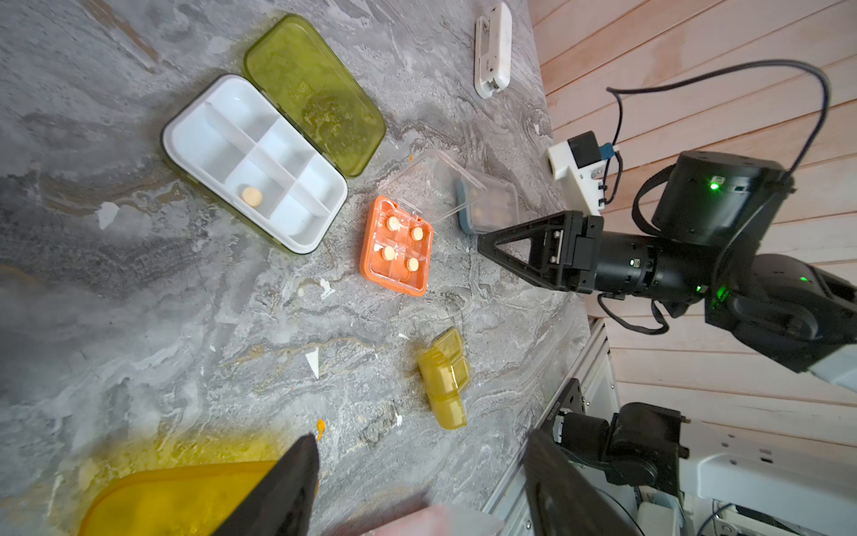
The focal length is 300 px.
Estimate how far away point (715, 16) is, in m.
0.455
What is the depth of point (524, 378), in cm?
40.7
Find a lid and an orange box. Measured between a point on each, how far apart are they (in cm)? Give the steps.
Lid: pixel (293, 65), depth ≈ 21.6 cm
Orange box: pixel (385, 272), depth ≈ 24.2 cm
Offset in the image plane ≈ 15.3 cm
Depth offset = 24.2 − 21.6 = 2.6 cm
Total distance = √(offset in the image plane² + depth offset²) = √(15.3² + 2.6²) = 15.5 cm
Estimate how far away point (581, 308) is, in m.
0.577
